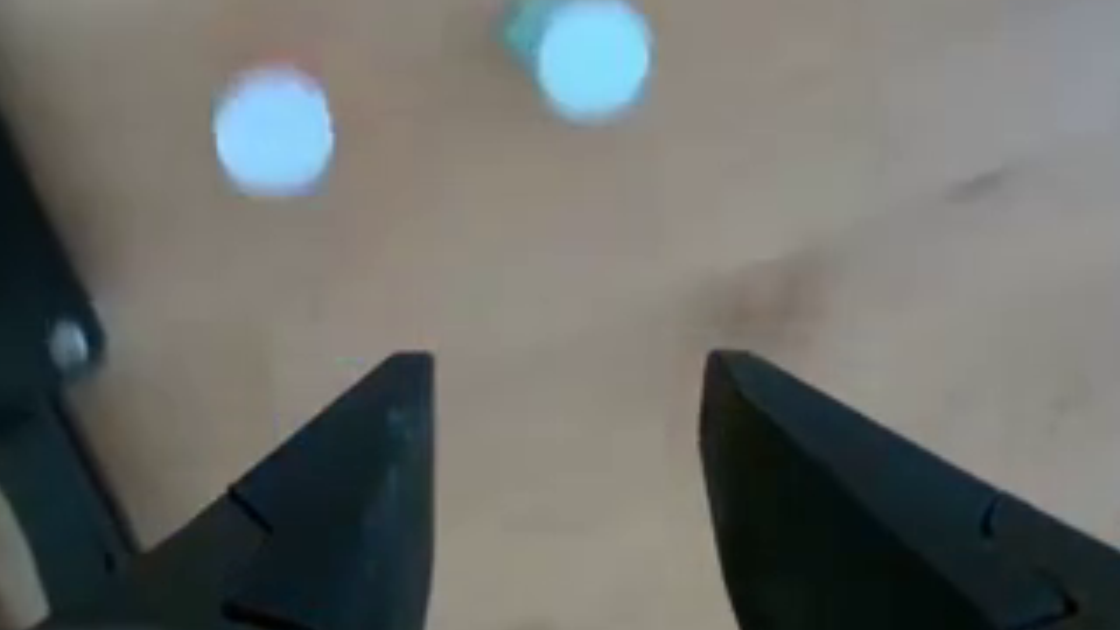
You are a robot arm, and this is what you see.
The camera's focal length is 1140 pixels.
Query: Seen from the camera, does reaching the pale green bottle at (589, 54) from its right put the hand between the pink bottle at (274, 127) and the pale green bottle at (589, 54)?
Result: no
Query: Picture this frame reflected across its horizontal center line. On which side of the pink bottle at (274, 127), left or right, does the pale green bottle at (589, 54) land?
Result: right
